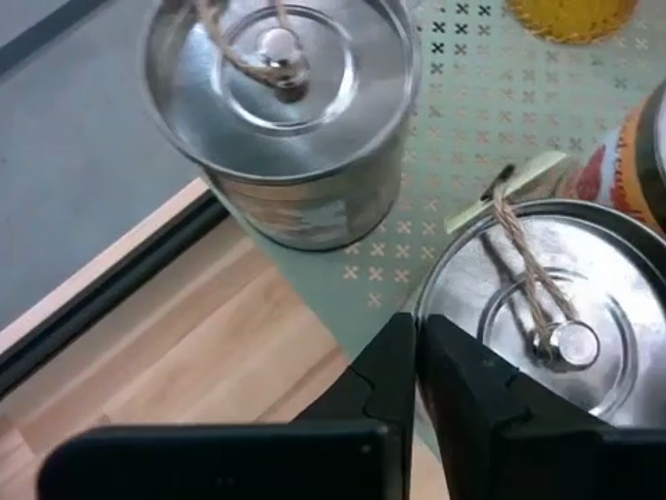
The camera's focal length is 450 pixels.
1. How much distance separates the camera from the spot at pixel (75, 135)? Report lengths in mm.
approx. 1281 mm
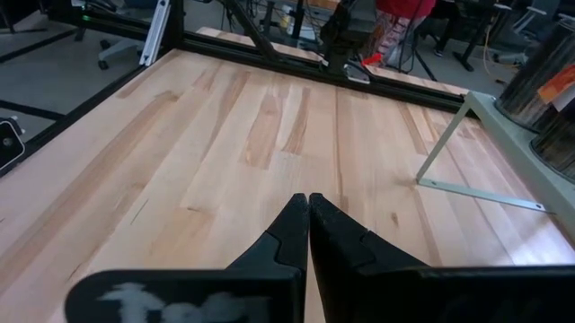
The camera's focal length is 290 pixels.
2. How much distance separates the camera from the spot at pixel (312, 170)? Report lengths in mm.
approx. 417 mm
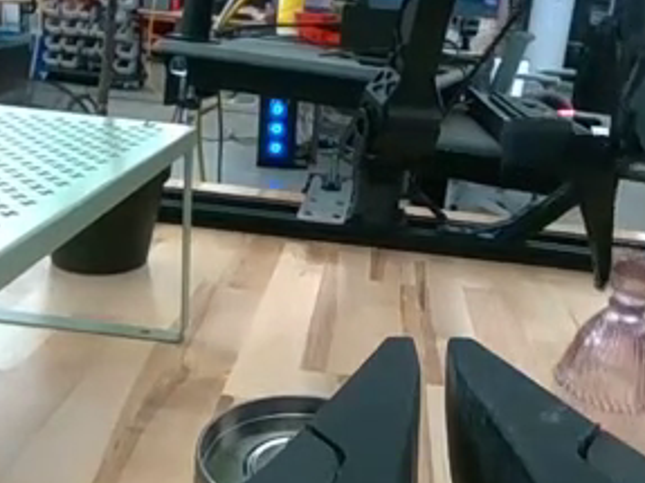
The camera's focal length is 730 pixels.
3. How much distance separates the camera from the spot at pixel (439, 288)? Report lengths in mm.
approx. 554 mm
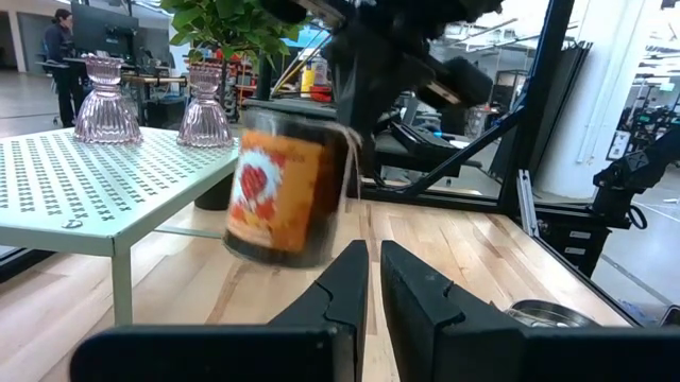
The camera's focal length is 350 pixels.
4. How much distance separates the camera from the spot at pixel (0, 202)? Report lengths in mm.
approx. 207 mm
